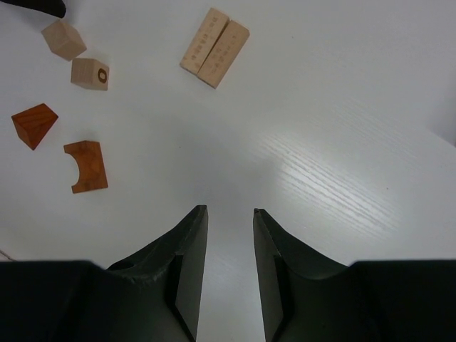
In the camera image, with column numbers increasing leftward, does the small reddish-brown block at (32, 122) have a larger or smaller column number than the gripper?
larger
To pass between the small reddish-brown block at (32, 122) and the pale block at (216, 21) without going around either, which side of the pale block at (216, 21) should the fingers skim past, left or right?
left
